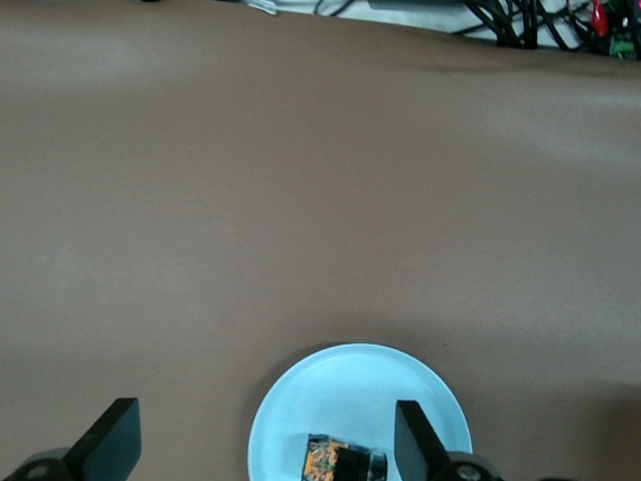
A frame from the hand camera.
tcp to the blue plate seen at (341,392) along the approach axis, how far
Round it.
Estimated 21 cm.
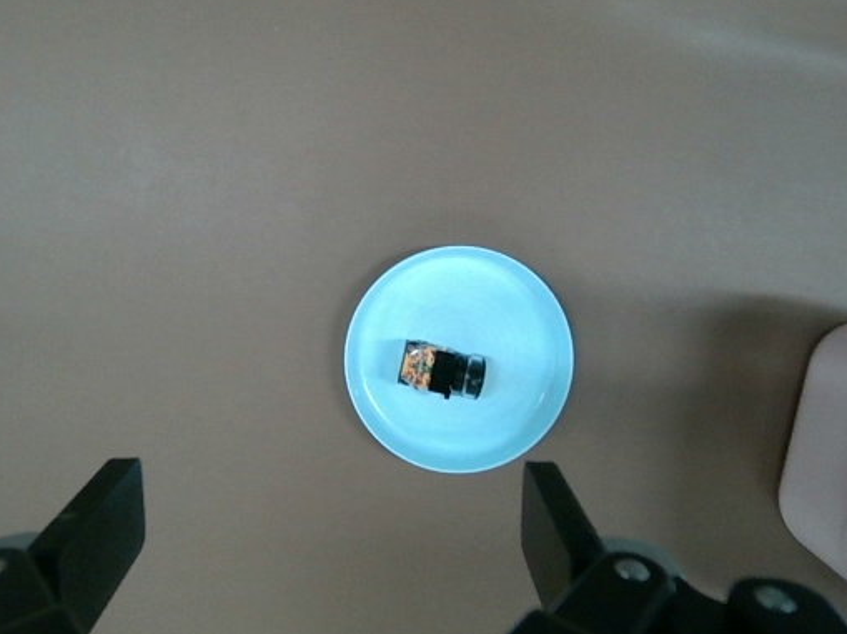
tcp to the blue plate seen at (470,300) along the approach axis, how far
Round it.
Estimated 37 cm.
